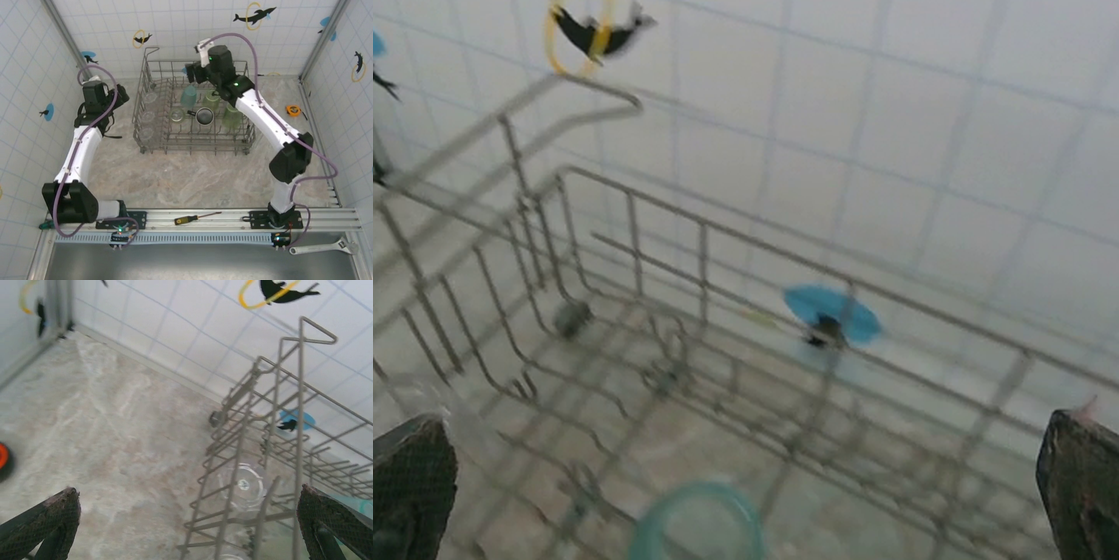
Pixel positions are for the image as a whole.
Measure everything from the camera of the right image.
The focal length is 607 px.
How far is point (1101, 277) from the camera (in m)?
0.394
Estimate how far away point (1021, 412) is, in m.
0.498
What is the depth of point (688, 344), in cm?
53.5
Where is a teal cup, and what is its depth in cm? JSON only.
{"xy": [698, 540], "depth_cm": 28.8}
